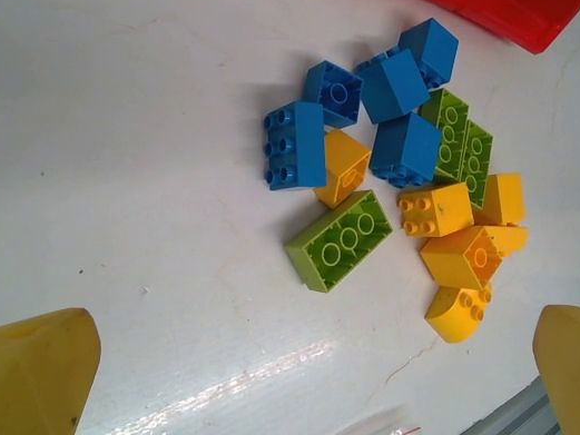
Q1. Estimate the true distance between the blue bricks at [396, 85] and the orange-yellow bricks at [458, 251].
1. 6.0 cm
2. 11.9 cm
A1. 2. 11.9 cm

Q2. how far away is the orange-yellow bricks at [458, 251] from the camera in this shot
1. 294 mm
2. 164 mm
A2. 1. 294 mm

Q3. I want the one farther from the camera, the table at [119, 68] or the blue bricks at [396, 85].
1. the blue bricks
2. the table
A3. 1. the blue bricks

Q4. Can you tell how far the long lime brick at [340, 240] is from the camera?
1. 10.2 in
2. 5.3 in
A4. 1. 10.2 in

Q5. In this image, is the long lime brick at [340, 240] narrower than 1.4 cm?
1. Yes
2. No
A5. 2. No

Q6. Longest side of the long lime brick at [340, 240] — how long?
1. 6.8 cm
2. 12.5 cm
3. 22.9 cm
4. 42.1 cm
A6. 1. 6.8 cm

